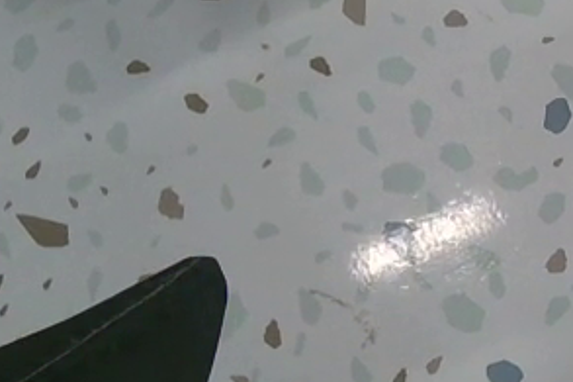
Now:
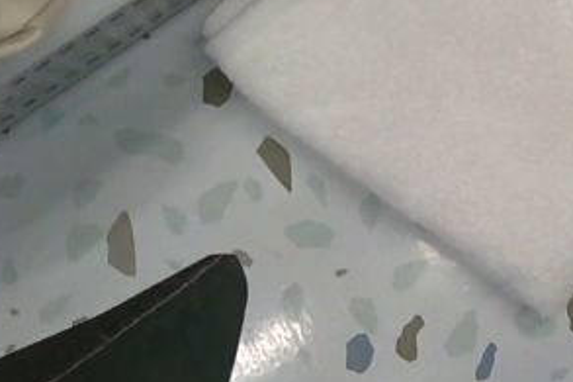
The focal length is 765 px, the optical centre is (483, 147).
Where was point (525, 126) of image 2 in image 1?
out of view
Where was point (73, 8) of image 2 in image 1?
out of view
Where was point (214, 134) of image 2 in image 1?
out of view
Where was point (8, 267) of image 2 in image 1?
[263, 8]
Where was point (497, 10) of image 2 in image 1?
out of view
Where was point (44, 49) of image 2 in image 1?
out of view
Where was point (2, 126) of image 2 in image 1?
out of view
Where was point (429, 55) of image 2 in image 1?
out of view
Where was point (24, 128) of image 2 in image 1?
out of view
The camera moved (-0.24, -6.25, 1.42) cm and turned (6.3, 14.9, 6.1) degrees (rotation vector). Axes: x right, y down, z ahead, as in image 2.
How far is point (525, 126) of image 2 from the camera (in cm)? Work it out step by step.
Same point in image 1: out of view, so can't triangulate
Depth by eye ~ 31.9 cm
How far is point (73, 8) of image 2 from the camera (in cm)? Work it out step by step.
Same point in image 1: out of view, so can't triangulate
Depth by eye ~ 23.8 cm
